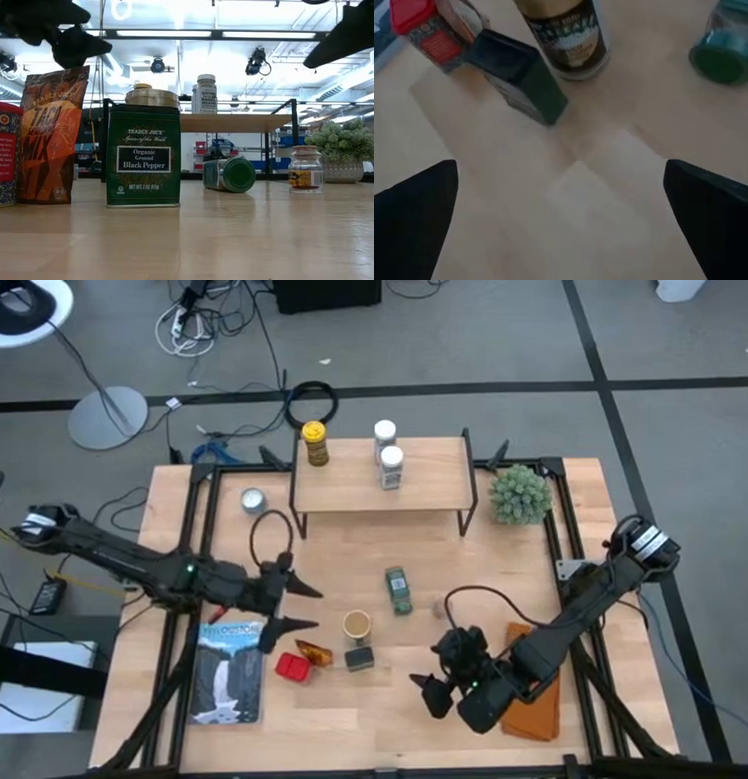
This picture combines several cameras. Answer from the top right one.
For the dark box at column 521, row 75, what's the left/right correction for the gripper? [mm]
left by 17 mm
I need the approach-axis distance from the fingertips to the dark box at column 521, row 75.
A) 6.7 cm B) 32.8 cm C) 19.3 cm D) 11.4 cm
D
